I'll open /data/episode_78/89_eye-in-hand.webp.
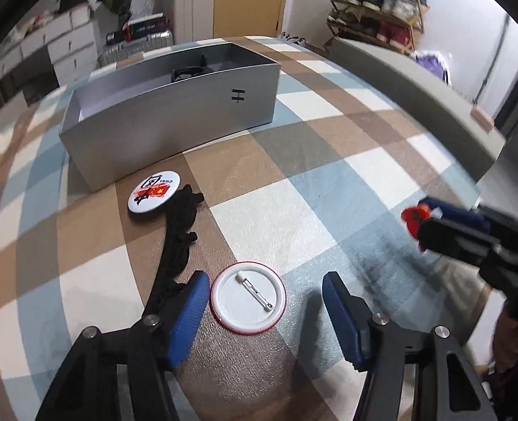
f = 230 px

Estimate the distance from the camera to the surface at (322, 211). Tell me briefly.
Roughly 15.8 centimeters from the viewpoint.
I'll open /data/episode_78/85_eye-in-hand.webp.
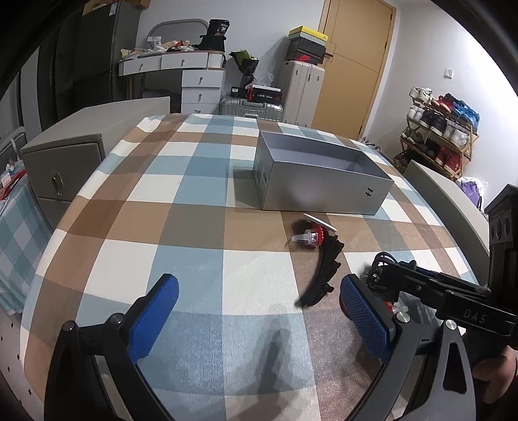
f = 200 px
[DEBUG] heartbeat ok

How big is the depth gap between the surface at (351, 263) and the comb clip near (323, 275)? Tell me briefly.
That's about 2.6 centimeters.
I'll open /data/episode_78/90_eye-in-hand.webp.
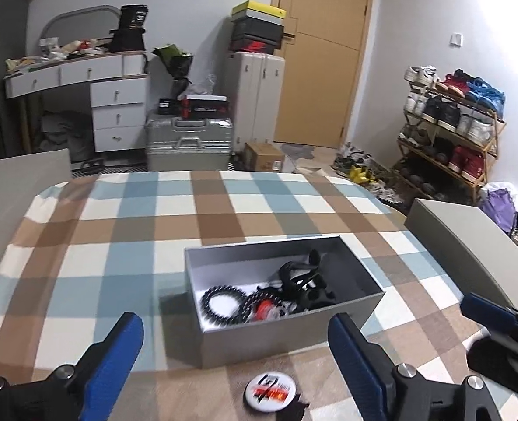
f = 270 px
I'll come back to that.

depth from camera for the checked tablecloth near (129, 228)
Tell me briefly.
Approximately 36.0 centimeters.
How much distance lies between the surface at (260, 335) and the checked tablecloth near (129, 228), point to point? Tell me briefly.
26.1 centimeters
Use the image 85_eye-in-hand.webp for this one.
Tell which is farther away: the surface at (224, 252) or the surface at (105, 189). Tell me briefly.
The surface at (105, 189) is further away.
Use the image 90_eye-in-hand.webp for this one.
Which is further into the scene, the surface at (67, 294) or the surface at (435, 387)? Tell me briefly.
I'd go with the surface at (67, 294).
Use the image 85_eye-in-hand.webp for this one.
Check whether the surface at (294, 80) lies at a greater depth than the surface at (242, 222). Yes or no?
Yes
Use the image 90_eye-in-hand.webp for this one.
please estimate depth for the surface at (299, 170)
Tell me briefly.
Close to 177.8 centimeters.
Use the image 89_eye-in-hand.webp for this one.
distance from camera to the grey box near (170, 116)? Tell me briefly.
Close to 14.8 centimeters.
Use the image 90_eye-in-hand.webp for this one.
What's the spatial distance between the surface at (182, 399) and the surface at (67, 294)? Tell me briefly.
17.9 centimeters
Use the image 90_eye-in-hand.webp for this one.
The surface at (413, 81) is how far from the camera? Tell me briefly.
I'd say 137.6 centimeters.
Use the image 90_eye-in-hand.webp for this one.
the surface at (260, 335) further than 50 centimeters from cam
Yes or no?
No
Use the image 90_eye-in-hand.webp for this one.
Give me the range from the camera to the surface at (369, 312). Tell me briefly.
It's 25.1 centimeters away.
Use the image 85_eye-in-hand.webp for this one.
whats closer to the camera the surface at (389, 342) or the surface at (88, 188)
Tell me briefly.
I'd say the surface at (389, 342).
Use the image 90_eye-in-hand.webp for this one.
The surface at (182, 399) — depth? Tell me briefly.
It's 17.6 centimeters away.
